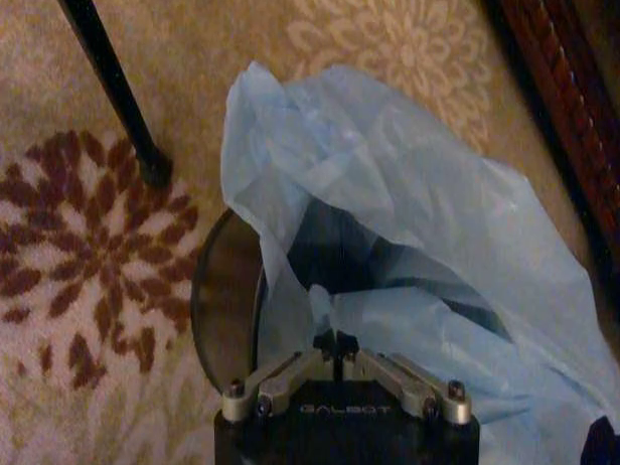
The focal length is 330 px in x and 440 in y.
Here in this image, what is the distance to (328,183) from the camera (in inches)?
7.00

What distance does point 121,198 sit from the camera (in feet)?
1.245

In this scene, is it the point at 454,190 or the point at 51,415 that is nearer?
the point at 454,190

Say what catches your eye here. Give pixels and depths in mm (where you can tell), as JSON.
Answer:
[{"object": "trash bin", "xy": [225, 297]}, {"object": "garbage bag", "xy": [395, 233], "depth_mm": 184}]

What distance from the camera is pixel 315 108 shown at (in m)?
0.197

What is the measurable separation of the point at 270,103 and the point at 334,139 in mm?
48

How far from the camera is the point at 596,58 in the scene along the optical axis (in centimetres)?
53.8

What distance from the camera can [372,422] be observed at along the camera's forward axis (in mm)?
124

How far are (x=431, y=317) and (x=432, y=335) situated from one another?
0.033 ft

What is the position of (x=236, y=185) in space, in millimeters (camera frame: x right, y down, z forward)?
(-43, -20, 191)

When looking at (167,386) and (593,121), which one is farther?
(593,121)

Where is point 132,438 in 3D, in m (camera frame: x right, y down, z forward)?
(-0.199, 0.173, 0.369)

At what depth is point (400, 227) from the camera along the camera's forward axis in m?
0.182

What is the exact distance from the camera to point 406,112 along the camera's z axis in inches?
7.49

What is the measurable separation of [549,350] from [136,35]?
0.469 m

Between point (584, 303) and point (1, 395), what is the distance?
0.502 metres

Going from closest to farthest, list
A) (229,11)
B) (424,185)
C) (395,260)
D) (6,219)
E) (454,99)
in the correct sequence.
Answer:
(424,185), (395,260), (6,219), (229,11), (454,99)

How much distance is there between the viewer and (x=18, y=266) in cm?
33.9
